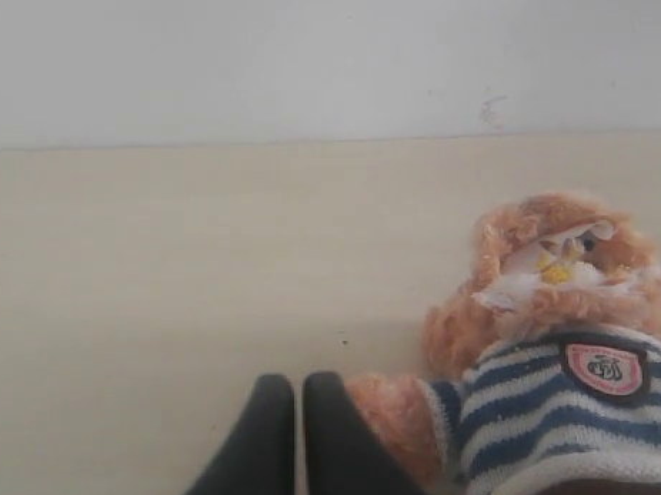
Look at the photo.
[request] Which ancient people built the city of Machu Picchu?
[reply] The Inca
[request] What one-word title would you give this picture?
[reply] Plushie
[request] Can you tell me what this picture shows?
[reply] A fuzzy orange-brown stuffed toy in a striped top lies on a pale surface, with two dark gripper fingers at the bottom edge.
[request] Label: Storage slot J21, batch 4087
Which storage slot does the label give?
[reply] The label gives storage slot J21.
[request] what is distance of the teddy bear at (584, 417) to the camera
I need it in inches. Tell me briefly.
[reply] About 10.1 inches.
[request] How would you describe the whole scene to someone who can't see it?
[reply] A pale, mostly bare surface stretches across the view, with a light grey area beyond it at the top. At the lower right lies a shaggy orange-brown plush toy wearing a blue and white striped knit top with a badge on it. The dark fingers of a gripper poke in from the bottom.
